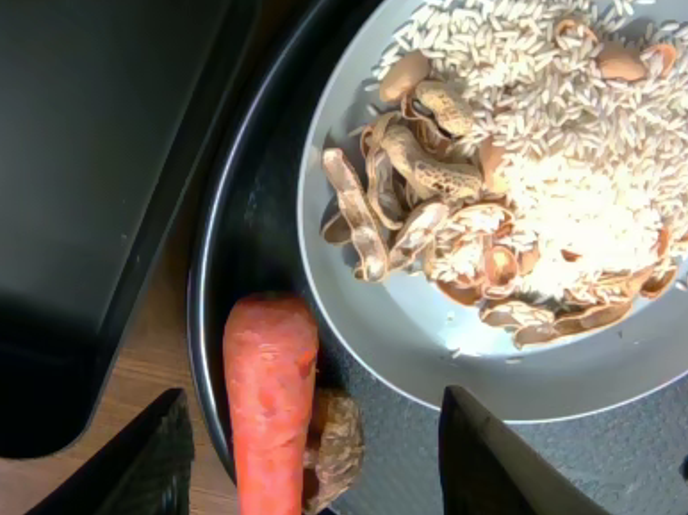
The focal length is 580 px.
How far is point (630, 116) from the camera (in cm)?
18.6
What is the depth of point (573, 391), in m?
0.232
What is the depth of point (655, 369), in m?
0.227
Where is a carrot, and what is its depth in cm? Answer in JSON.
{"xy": [270, 328], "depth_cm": 19.4}
